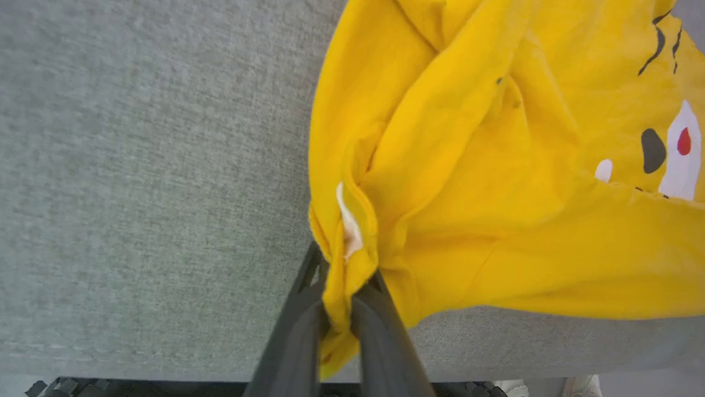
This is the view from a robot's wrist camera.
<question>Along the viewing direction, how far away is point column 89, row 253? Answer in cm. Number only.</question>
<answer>9.5</answer>
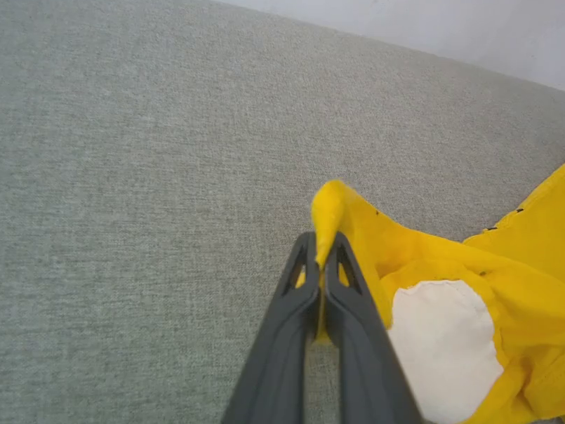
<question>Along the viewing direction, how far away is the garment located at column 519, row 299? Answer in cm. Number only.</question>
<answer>14.8</answer>
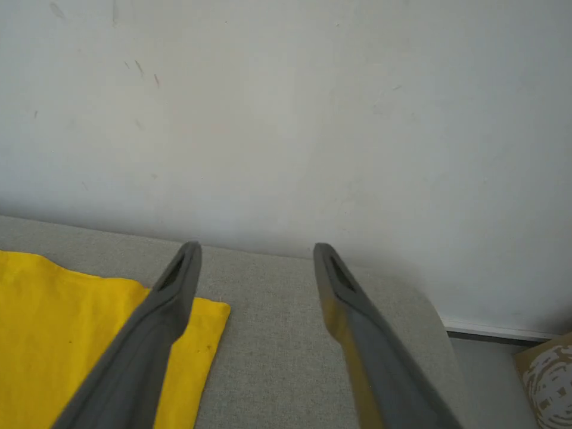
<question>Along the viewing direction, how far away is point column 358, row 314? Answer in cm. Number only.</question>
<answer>7.9</answer>
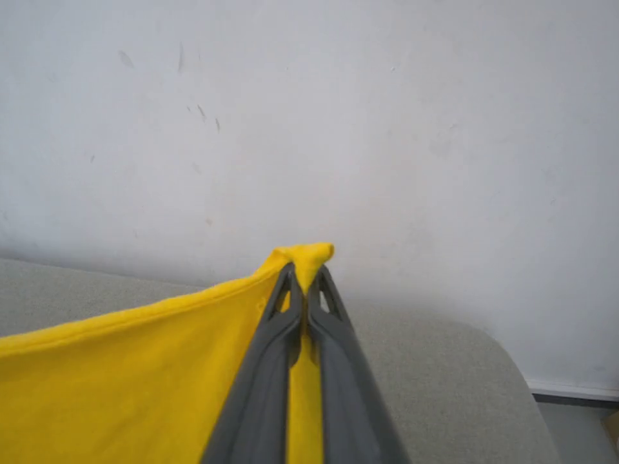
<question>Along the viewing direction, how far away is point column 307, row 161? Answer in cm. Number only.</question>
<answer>39.2</answer>
